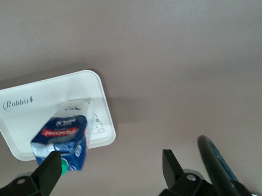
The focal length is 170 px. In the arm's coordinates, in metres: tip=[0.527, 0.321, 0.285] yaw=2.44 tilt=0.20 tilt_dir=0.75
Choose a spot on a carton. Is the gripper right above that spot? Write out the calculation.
Carton: at (62, 141)
Spot straight below the gripper: (120, 79)
Error right in the picture ≈ -0.090 m
Error up in the picture ≈ -0.056 m
Picture right, in the arm's axes = (cos(yaw), sin(yaw)) = (cos(2.44), sin(2.44)) = (-0.764, 0.645)
Picture up, in the arm's axes = (-sin(yaw), cos(yaw)) = (-0.645, -0.764)
Move = error right × picture right + error up × picture up = -0.090 × (-0.764, 0.645) + (-0.056) × (-0.645, -0.764) = (0.105, -0.015) m
New position = tip + move = (0.527, 0.321) + (0.105, -0.015) = (0.632, 0.306) m
Distance to move = √(0.105² + (-0.015)²) = 0.106 m
Lined up (within 0.02 m)? 0.106 ≥ 0.02, so no
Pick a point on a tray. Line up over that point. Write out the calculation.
Tray: at (20, 105)
Spot straight below the gripper: (120, 79)
Error right in the picture ≈ -0.262 m
Error up in the picture ≈ -0.065 m
Picture right, in the arm's axes = (cos(yaw), sin(yaw)) = (cos(2.44), sin(2.44)) = (-0.764, 0.645)
Picture up, in the arm's axes = (-sin(yaw), cos(yaw)) = (-0.645, -0.764)
Move = error right × picture right + error up × picture up = -0.262 × (-0.764, 0.645) + (-0.065) × (-0.645, -0.764) = (0.242, -0.119) m
New position = tip + move = (0.527, 0.321) + (0.242, -0.119) = (0.769, 0.202) m
Distance to move = √(0.242² + (-0.119)²) = 0.270 m
Lined up before the move (within 0.02 m)? 0.270 ≥ 0.02, so no
